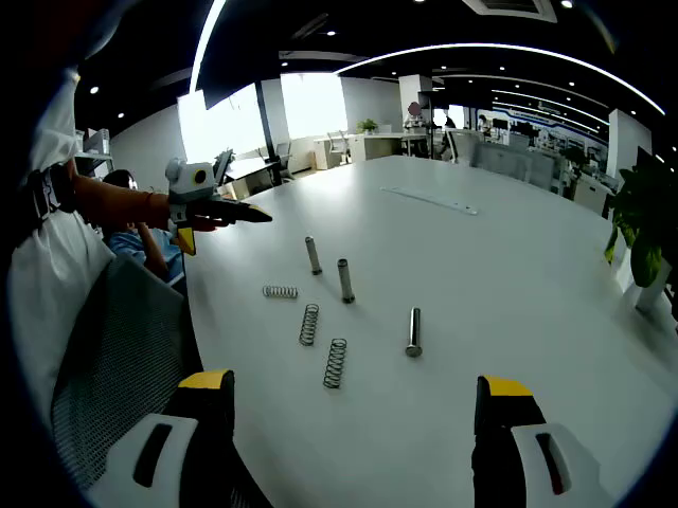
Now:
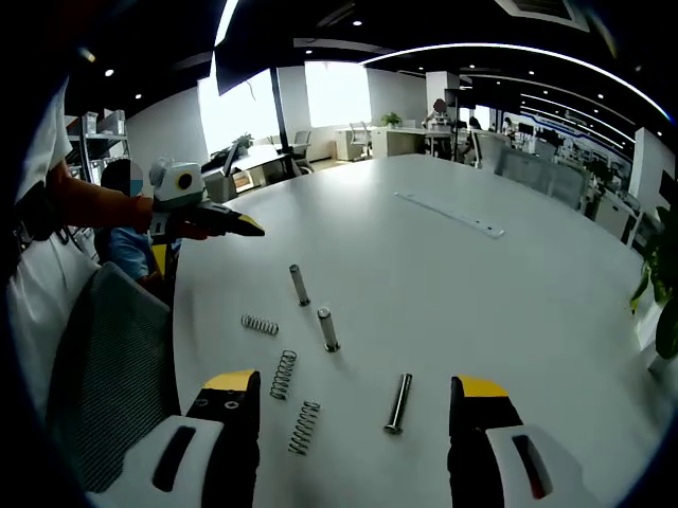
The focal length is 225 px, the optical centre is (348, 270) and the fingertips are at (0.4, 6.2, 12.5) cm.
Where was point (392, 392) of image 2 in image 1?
[406, 324]
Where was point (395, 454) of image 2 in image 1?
[418, 371]
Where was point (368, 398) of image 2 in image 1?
[386, 332]
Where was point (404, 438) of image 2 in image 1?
[423, 357]
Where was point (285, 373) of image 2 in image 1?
[309, 324]
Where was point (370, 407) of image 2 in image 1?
[389, 339]
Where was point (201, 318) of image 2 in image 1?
[216, 299]
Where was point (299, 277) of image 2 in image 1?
[313, 247]
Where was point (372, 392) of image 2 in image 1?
[389, 327]
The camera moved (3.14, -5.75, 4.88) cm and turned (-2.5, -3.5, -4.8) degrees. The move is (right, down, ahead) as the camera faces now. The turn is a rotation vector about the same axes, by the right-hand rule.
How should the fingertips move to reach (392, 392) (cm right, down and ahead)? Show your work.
Match in image 1: (406, 324)
Lens distortion: too large to triangulate
Depth by eye ≈ 18.6 cm
Right of the camera ≈ 4.1 cm
Down from the camera ≈ 11.4 cm
From the fingertips = (right, down, depth) − fingertips = (4.1, 11.4, 18.6) − (0.4, 6.2, 12.5) = (3.7, 5.2, 6.1) cm
If I closed now, would that point be between the fingertips? no
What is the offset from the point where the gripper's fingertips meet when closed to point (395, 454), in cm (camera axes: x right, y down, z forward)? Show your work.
Match in image 1: (418, 371)
Lens distortion: too large to triangulate
Depth by eye ≈ 13.7 cm
Right of the camera ≈ 3.9 cm
Down from the camera ≈ 15.2 cm
From the fingertips = (right, down, depth) − fingertips = (3.9, 15.2, 13.7) − (0.4, 6.2, 12.5) = (3.5, 9.0, 1.2) cm
If I closed now, would that point be between the fingertips? no
